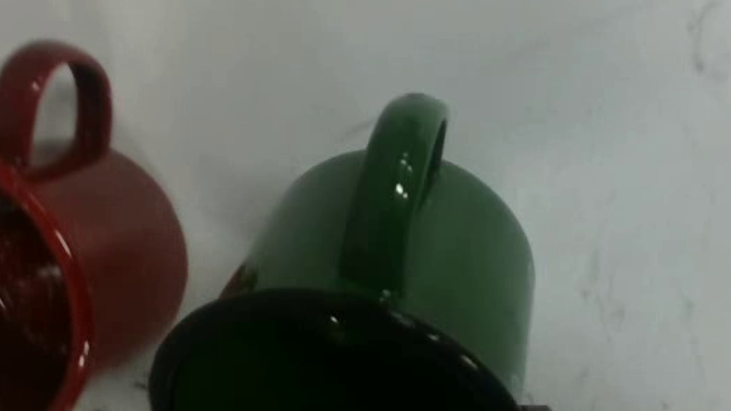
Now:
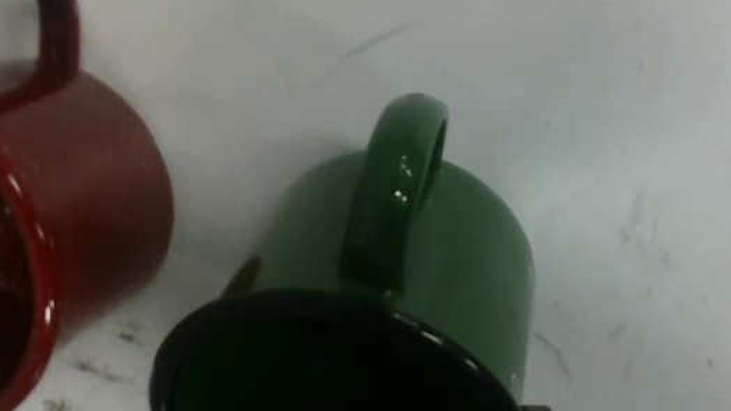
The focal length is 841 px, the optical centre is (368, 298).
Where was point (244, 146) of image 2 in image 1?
[252, 213]
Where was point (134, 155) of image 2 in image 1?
[156, 220]
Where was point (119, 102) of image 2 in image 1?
[143, 175]
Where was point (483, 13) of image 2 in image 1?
[458, 101]
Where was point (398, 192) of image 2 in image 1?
moved
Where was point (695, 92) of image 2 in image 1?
[640, 167]
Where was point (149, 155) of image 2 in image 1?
[168, 220]
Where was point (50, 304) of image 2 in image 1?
[85, 345]
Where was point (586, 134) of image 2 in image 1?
[549, 203]
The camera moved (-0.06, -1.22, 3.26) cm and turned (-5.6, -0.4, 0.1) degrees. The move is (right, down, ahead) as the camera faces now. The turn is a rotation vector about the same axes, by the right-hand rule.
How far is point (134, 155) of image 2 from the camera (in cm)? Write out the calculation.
Same point in image 1: (156, 220)
Lens distortion: small
With the camera's turn undone = (156, 220) rotated by (5.6, 0.4, -0.1) degrees = (159, 137)
Disparity in x = 159 - 134 = 25 px
Pixels from centre = 159 - 368 = -209 px
Depth = (focal length * move right - pixels from centre * move ahead) / disparity = (841 * (-0.06) - (-209) * 3.26) / 25 = (-50.46 - (-681.34)) / 25 = 630.88 / 25 = 25.2 cm
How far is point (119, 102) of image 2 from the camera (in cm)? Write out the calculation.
Same point in image 1: (143, 175)
Lens distortion: small
With the camera's turn undone = (143, 175) rotated by (5.6, 0.4, -0.1) degrees = (145, 90)
Disparity in x = 145 - 119 = 26 px
Pixels from centre = 145 - 368 = -223 px
Depth = (focal length * move right - pixels from centre * move ahead) / disparity = (841 * (-0.06) - (-223) * 3.26) / 26 = (-50.46 - (-726.98)) / 26 = 676.52 / 26 = 26.0 cm
